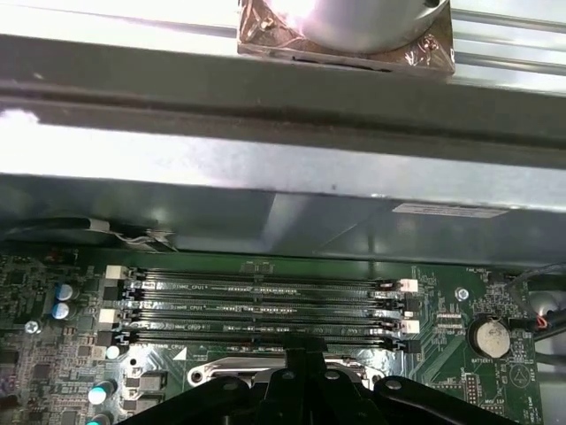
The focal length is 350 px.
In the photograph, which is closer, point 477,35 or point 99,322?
point 99,322

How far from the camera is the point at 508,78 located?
0.861ft

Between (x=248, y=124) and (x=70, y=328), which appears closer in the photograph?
(x=248, y=124)

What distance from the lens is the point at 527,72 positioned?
0.266 m

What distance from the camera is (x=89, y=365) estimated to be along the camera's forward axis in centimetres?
17.3

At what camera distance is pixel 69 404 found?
0.552 ft

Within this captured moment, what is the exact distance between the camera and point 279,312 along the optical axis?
0.615ft

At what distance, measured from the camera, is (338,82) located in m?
0.049

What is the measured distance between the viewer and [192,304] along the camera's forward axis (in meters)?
0.183

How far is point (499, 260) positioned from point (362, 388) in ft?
0.390

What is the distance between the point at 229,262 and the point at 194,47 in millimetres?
149

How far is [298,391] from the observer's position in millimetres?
101

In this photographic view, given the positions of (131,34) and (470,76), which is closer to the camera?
(131,34)

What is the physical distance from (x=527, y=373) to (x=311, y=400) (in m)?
0.160

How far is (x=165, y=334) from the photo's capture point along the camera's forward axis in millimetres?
179

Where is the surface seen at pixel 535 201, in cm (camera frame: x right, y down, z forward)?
(3.8, -0.2, 5.1)

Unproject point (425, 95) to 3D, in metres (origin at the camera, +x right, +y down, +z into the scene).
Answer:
(0.021, -0.018, 0.051)

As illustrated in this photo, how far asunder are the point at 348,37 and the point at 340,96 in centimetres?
21.8

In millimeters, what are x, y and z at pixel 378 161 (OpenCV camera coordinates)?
(14, -8, 49)

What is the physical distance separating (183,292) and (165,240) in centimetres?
3.0

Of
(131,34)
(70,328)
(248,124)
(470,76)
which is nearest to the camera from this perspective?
(248,124)

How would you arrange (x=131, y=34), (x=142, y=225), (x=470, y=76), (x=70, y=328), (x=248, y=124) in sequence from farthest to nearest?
(x=470, y=76), (x=131, y=34), (x=70, y=328), (x=142, y=225), (x=248, y=124)

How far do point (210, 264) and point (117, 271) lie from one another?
1.83 inches
